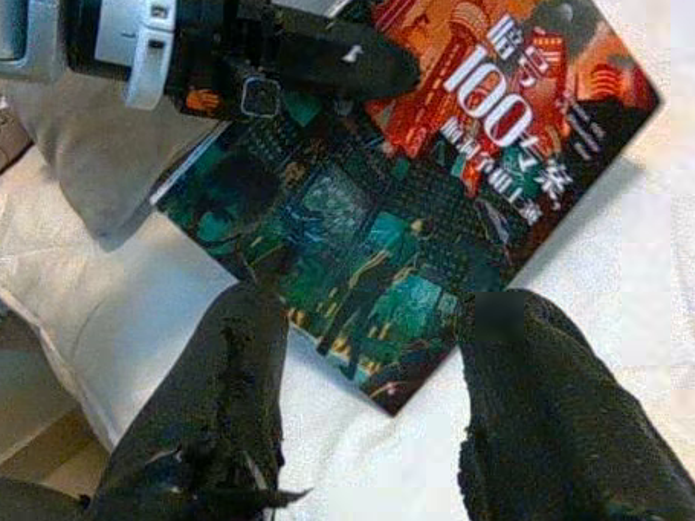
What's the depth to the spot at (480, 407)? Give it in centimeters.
8.7 centimeters

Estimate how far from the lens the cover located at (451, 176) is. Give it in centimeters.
27.9 centimeters

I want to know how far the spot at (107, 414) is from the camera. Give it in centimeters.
32.6 centimeters

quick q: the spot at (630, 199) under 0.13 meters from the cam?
no

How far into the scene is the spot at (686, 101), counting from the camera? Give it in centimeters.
34.6 centimeters

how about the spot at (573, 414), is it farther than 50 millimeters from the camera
yes

